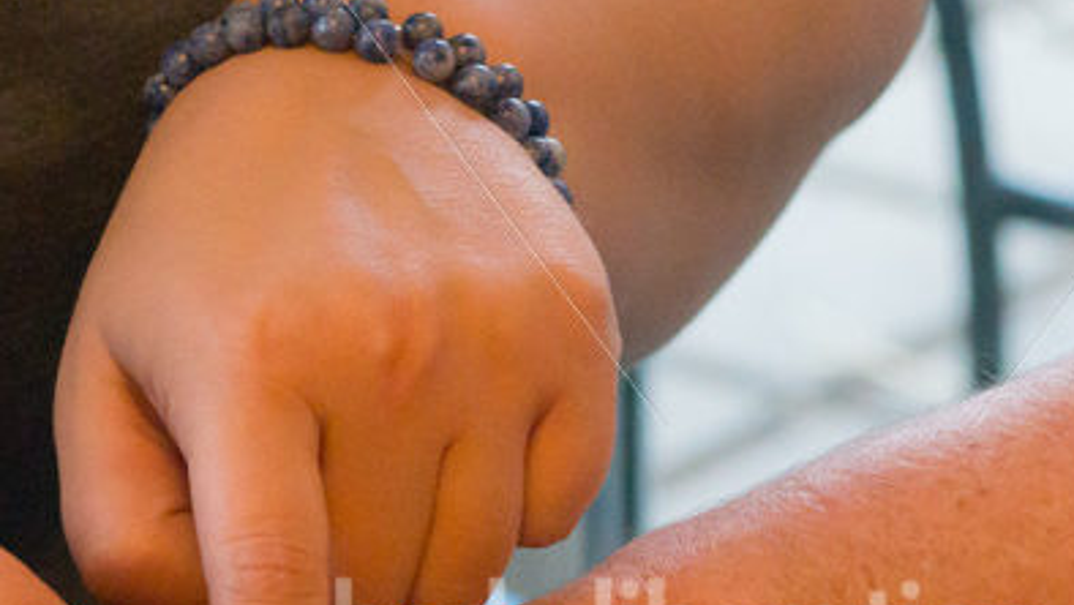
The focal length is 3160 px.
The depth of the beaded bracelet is 54 cm.
